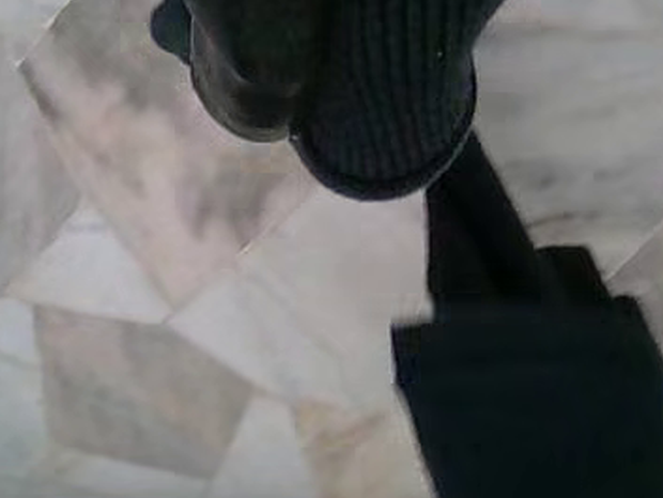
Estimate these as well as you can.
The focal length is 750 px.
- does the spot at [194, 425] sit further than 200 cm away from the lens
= No.
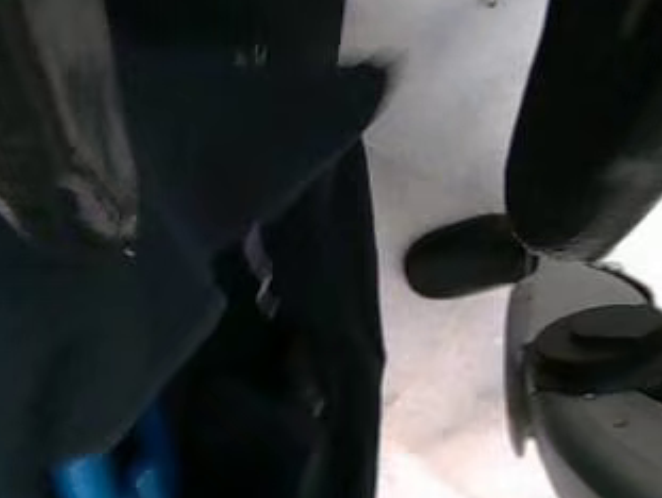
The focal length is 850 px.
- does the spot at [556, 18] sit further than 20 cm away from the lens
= No.
